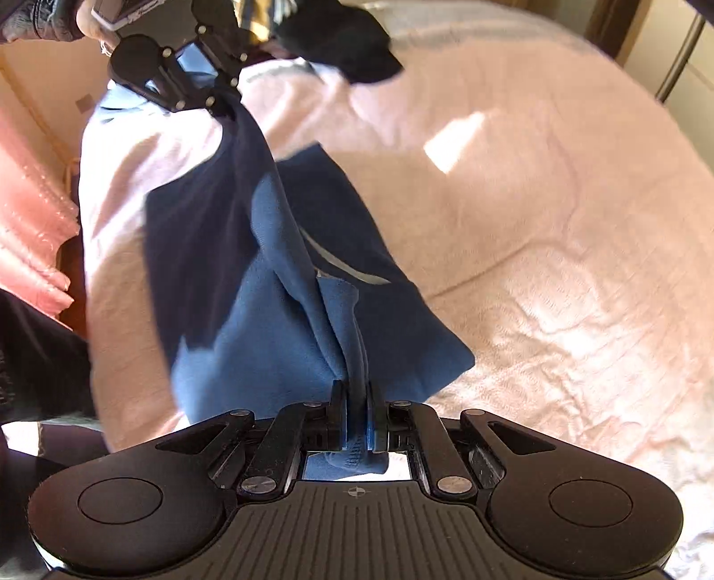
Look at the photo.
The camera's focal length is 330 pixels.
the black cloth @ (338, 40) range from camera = 17.9 in.
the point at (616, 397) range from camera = 11.2 in.
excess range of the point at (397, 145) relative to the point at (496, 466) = 13.5 in.
